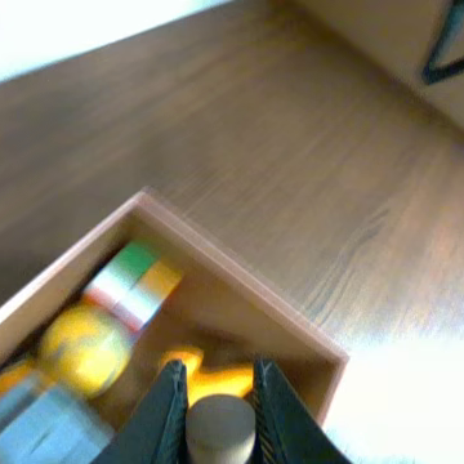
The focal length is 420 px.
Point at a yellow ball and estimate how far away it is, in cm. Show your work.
Location: (87, 339)
Opposite edges: (52, 324), (120, 372)
Size in pixels = √((120 - 52)² + (372 - 324)²) = 83 px
Physical size ≈ 5.5 cm
Distance = focal length · physical size / size in pixels = 420 · 5.5 / 83 = 27.8 cm
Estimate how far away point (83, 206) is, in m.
0.393
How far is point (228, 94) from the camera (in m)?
0.574
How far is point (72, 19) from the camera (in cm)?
47.0
